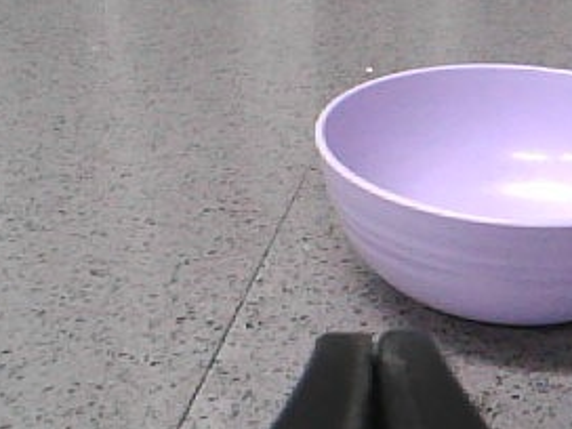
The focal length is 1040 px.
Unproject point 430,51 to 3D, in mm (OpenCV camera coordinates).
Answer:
(84, -95, 603)

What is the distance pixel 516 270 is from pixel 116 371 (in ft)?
0.41

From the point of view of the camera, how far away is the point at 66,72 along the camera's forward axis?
1.895 ft

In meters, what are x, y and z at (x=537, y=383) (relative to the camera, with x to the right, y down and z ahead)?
(0.076, 0.052, 0.316)

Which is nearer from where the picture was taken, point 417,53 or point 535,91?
point 535,91

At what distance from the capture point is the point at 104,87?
0.56 metres

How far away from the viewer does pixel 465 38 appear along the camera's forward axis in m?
0.62

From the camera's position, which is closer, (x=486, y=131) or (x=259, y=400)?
(x=259, y=400)

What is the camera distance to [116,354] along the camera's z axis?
33.9cm

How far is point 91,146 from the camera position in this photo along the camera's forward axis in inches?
19.16

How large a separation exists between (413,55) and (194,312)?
11.27 inches

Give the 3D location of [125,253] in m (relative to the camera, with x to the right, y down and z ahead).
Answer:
(-0.059, 0.014, 0.396)

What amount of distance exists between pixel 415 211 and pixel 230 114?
0.774 feet

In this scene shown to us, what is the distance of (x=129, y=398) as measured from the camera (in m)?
0.32

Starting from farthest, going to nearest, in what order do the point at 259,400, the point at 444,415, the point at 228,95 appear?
the point at 228,95, the point at 259,400, the point at 444,415

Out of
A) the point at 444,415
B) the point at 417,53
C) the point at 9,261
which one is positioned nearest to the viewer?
the point at 444,415

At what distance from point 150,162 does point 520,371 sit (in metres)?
0.21

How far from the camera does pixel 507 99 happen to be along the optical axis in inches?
15.63

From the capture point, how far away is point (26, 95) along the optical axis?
1.791 feet

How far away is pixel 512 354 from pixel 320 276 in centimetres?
7.8

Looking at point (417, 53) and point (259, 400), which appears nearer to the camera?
point (259, 400)

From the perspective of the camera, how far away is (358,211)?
12.57 inches

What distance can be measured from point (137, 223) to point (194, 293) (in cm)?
5.9
